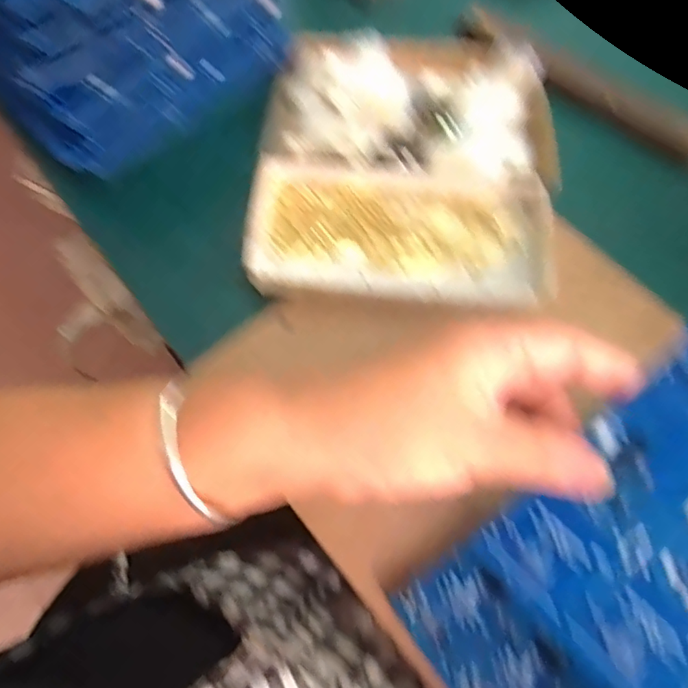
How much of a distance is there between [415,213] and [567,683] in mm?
280

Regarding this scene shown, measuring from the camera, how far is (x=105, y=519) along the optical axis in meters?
0.214

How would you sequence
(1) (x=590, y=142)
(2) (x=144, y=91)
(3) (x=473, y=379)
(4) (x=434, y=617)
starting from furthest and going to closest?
(1) (x=590, y=142), (2) (x=144, y=91), (4) (x=434, y=617), (3) (x=473, y=379)

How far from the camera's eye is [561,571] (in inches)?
8.01

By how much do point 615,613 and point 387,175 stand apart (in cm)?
29.0

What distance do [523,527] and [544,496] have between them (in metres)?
0.015

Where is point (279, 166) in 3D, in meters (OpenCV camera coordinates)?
(-0.044, -0.122, 0.371)

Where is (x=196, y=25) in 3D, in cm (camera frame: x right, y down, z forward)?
(-10.1, -21.8, 36.8)

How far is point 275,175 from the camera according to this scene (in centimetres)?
36.8

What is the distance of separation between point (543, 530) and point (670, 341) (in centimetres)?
8.7

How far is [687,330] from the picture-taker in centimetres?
20.3

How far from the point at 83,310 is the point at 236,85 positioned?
0.215 m

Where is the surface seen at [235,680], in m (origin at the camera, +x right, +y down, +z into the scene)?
(-0.036, 0.111, 0.178)

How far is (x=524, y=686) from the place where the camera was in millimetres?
257

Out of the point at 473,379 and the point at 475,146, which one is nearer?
the point at 473,379

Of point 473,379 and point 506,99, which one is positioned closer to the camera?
point 473,379

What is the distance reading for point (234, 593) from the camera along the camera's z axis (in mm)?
311

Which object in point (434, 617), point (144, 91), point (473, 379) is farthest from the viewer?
point (144, 91)

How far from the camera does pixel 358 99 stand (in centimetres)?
38.5

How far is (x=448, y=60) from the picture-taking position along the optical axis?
1.305ft

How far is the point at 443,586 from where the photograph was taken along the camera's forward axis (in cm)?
27.2

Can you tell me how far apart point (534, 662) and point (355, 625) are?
0.103 m

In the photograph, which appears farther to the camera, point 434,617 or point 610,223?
point 610,223
